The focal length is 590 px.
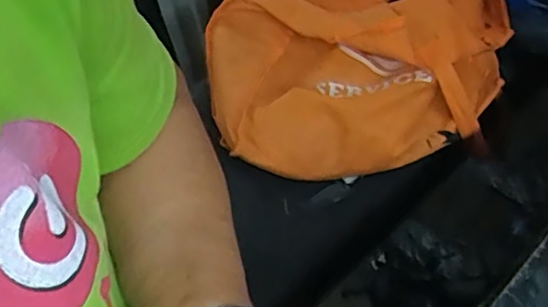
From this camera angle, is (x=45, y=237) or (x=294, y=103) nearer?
(x=45, y=237)

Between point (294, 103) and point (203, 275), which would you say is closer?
point (203, 275)

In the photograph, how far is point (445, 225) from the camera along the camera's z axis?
107.3 centimetres

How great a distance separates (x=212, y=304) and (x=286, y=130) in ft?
1.029

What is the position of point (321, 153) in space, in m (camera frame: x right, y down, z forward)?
(0.047, 0.000, 0.564)

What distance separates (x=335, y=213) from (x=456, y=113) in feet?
0.522

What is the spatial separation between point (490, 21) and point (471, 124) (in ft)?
0.483

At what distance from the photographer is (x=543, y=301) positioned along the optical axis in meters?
0.303

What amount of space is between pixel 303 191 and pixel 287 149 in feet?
0.194

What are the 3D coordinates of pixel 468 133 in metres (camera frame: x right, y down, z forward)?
(0.200, -0.020, 0.586)

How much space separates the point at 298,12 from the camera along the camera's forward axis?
0.628m

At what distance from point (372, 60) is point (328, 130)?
0.096 m

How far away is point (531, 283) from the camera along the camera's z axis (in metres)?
0.309

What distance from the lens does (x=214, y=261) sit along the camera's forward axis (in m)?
0.292

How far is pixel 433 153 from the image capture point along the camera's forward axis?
582mm

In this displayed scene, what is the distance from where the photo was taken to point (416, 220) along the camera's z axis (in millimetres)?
1094

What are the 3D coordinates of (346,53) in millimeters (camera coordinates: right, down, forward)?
(77, -106, 604)

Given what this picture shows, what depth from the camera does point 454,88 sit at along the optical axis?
1.862 ft

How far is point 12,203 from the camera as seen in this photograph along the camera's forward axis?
0.182 m

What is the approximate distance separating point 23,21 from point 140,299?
0.472 ft

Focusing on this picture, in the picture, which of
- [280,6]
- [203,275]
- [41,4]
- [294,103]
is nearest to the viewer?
[41,4]

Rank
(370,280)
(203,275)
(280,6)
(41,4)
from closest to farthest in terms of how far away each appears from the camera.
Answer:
1. (41,4)
2. (203,275)
3. (280,6)
4. (370,280)

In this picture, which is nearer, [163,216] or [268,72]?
[163,216]
